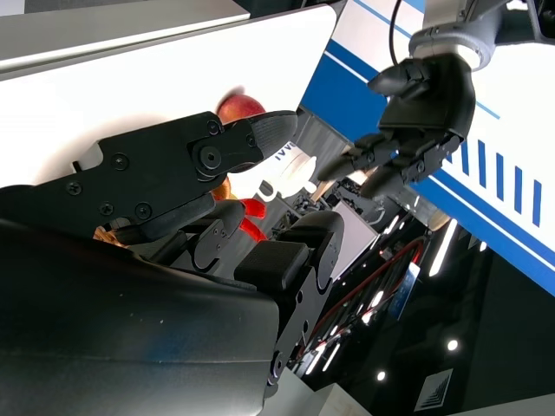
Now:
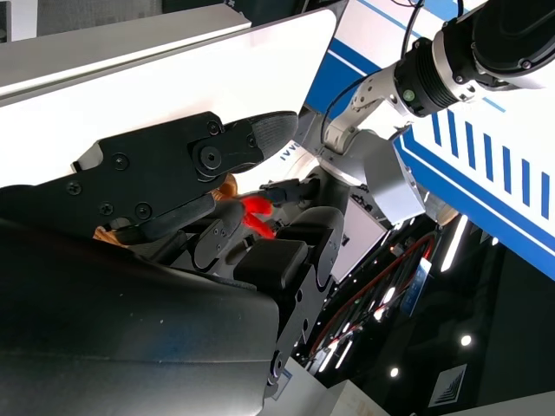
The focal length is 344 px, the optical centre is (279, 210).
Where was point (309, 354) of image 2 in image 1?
[296, 357]
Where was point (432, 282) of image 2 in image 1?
[420, 287]
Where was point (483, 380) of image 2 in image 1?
[469, 384]
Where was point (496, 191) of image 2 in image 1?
[488, 197]
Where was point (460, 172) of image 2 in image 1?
[454, 178]
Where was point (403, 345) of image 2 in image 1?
[390, 349]
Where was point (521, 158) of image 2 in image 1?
[514, 165]
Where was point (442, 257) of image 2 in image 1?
[431, 262]
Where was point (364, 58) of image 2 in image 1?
[361, 61]
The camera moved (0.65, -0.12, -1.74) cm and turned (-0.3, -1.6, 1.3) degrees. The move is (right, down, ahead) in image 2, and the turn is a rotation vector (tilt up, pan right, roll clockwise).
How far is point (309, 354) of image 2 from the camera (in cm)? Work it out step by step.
Match in image 1: (296, 357)
Lens distortion: small
With the camera's turn undone = (296, 357) rotated by (0.3, 1.6, -1.3) degrees = (309, 355)
Parallax in y = 355 - 354 = 1 px, too small to triangulate
Depth ≈ 504.5 cm
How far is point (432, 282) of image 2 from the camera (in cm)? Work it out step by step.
Match in image 1: (420, 287)
Lens distortion: small
With the camera's turn undone = (420, 287) rotated by (0.3, 1.6, -1.3) degrees = (433, 283)
Parallax in x = 433 - 432 = 1 px, too small to triangulate
Depth ≈ 468.1 cm
